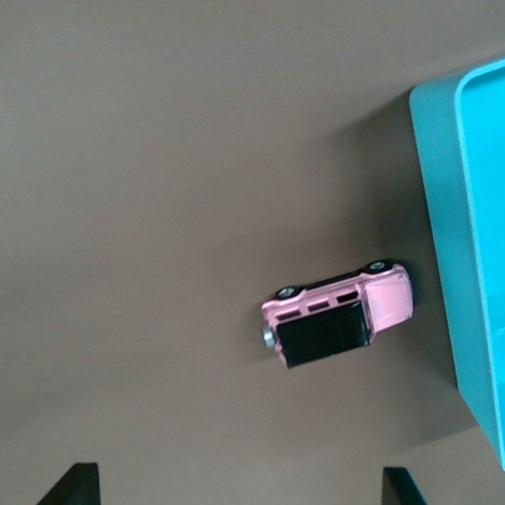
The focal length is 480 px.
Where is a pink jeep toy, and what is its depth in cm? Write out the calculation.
Location: (332, 316)
Endpoints: (263, 334), (411, 290)
Size in pixels = √((411 - 263)² + (334 - 290)²) = 154 px
True size ≈ 13.0 cm
Depth = focal length · true size / size in pixels = 480 · 13.0 / 154 = 40.5 cm
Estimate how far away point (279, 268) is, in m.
0.41
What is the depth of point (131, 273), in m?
0.40
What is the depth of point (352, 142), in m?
0.38
